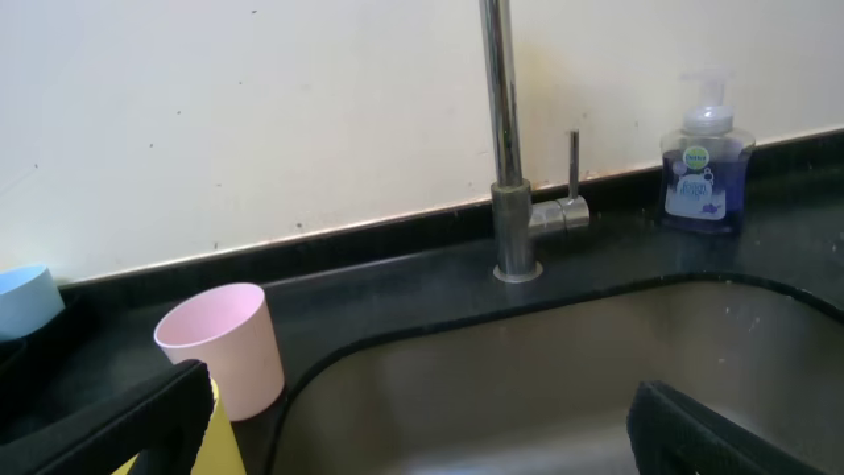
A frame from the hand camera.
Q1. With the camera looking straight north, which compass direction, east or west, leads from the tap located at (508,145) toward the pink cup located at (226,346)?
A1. West

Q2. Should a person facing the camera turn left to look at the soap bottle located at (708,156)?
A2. Yes

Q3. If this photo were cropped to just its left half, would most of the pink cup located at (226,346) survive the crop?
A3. Yes

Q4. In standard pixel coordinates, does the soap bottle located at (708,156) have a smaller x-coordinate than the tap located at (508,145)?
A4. No

